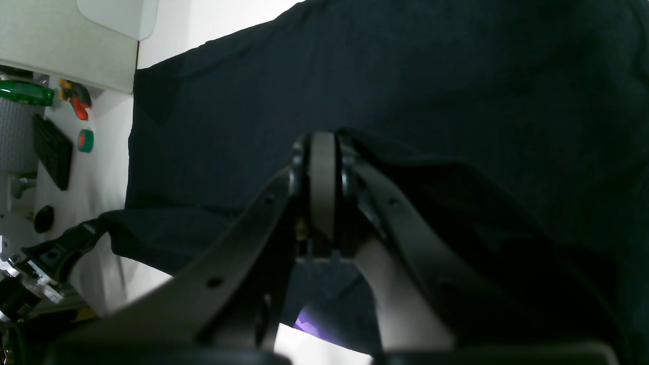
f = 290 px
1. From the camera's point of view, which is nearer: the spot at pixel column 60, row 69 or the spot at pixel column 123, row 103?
the spot at pixel column 60, row 69
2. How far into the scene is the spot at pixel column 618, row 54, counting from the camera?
about 15.3 cm
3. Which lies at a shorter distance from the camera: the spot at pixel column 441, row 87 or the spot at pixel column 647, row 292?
the spot at pixel column 647, row 292
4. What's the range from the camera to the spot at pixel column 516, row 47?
about 18.2 cm
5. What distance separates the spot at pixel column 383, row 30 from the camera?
about 24.3 cm
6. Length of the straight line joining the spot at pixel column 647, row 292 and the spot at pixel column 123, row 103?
about 74.4 cm
